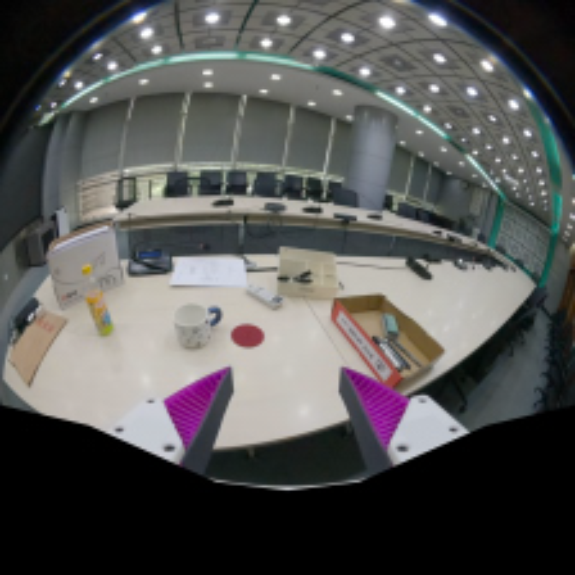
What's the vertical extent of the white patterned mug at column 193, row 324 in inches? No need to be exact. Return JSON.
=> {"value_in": 3}
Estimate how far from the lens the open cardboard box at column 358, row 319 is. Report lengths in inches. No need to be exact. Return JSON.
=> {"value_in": 29}
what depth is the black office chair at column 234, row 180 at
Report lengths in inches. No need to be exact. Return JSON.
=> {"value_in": 184}
